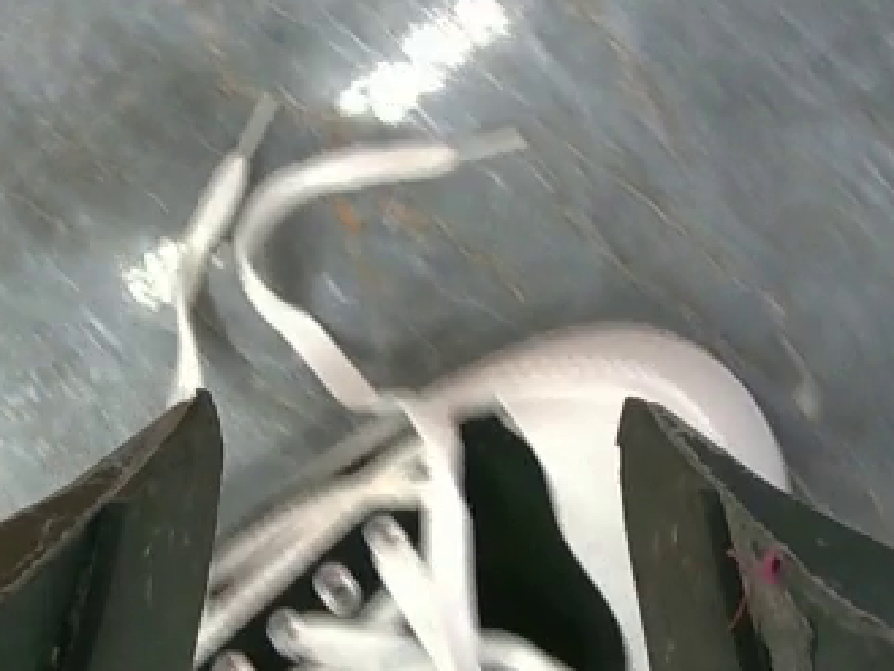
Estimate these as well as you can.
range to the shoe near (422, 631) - 23.9 cm
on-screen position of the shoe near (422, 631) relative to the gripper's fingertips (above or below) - below
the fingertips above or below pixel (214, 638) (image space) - above
